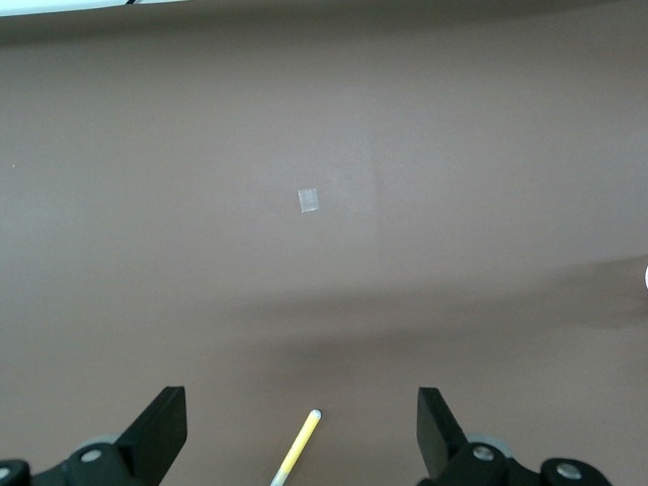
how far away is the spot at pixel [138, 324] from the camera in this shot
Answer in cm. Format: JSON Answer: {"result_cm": 56.0}
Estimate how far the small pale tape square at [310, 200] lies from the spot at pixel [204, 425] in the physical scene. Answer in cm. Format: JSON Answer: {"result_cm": 35.8}
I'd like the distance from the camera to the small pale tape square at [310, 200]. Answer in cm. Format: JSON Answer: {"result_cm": 53.5}
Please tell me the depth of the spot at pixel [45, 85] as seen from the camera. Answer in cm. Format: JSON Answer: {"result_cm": 54.2}
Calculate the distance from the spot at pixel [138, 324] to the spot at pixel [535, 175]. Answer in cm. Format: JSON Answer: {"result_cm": 58.6}
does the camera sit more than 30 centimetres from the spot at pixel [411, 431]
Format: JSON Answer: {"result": true}
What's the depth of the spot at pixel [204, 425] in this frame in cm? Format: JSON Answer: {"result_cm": 56.5}
